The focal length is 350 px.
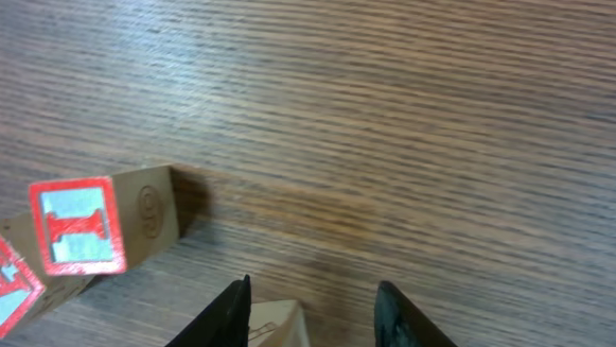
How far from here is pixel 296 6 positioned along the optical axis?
0.377 ft

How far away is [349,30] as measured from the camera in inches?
4.44

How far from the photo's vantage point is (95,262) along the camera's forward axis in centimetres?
10.5

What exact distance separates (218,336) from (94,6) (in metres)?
0.128

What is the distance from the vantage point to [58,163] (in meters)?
0.139

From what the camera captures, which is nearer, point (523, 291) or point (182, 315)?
point (523, 291)

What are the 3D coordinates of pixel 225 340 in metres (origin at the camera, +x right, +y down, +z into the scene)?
(-0.017, 0.034, 0.070)

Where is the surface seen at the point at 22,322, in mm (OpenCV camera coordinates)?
(-98, 51, 119)

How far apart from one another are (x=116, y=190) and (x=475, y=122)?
11.3 cm

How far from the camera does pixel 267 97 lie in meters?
0.120

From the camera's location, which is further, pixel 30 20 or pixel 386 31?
pixel 30 20

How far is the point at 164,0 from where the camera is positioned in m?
0.123

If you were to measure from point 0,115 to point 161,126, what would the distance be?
0.072 m

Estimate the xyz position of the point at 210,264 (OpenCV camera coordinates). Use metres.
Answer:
(-0.037, 0.035, 0.132)

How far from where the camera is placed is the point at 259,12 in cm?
11.7

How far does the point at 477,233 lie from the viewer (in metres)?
0.114

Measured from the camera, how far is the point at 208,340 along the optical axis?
0.203 feet

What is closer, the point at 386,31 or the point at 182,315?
the point at 386,31

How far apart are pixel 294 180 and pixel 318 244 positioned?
25 mm

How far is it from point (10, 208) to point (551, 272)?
20.9 cm

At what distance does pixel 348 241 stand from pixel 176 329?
0.079 meters
